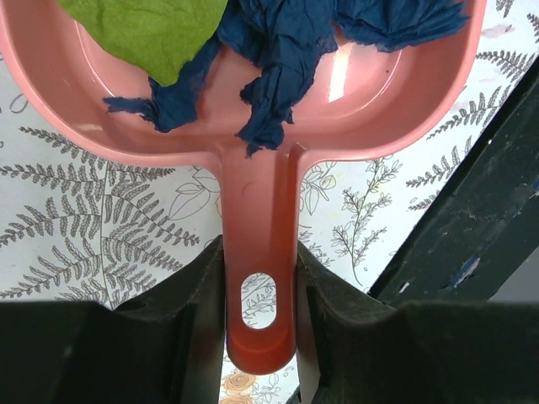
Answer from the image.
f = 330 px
relative to the dustpan handle, is the pink dustpan down or up in the photo
up
Is the dustpan handle over 0.5 inches wide? Answer yes or no.
yes
State whether the dustpan handle lies to the right or left of the pink dustpan as seen in the image.
left
